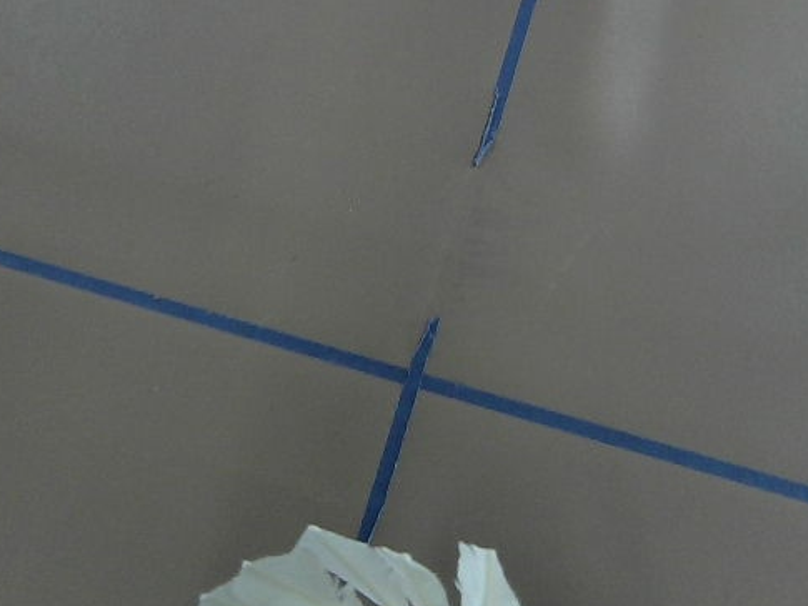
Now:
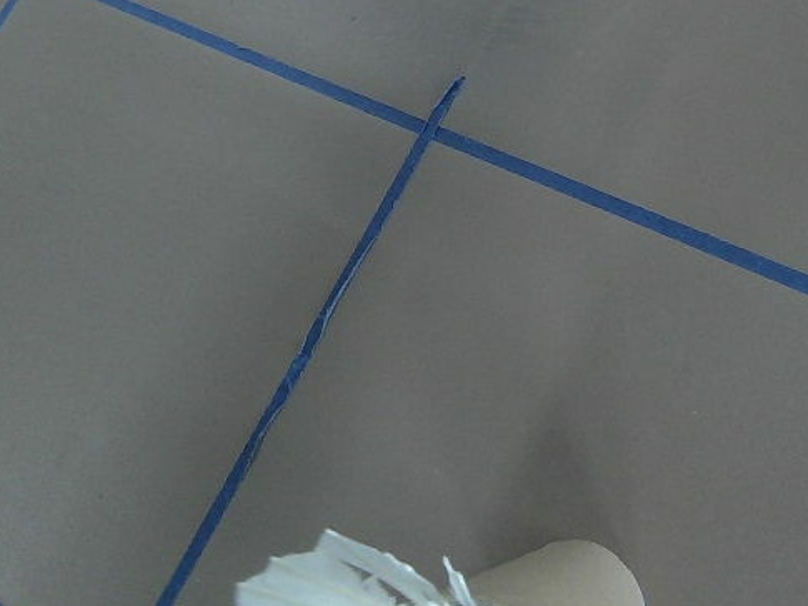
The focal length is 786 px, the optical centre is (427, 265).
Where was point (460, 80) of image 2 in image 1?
[435, 322]
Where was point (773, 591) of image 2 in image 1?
out of view
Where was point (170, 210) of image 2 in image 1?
[106, 514]
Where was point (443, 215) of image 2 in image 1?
[451, 474]
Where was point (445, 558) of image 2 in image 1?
out of view
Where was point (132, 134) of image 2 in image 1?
[25, 420]
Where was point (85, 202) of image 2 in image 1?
out of view
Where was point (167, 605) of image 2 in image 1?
out of view
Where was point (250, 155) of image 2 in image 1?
[201, 431]
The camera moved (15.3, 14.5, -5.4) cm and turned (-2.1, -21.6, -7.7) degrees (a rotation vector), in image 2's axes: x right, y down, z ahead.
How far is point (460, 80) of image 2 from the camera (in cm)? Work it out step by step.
Match in image 1: (435, 322)
Lens distortion: small
Without the rotation = (435, 322) rotated by (2.1, 21.6, 7.7) degrees = (740, 318)
Disparity in x = 740 - 460 = 280 px
Pixels from centre = 740 - 427 = 313 px
Depth = (focal length * move right - pixels from centre * move ahead) / disparity = (786 * 15.3 - 313 * (-5.4)) / 280 = (12025.8 - (-1690.2)) / 280 = 13716 / 280 = 49.0 cm
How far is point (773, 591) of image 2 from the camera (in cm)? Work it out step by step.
Match in image 1: out of view, so can't triangulate
Depth ≈ 37.0 cm
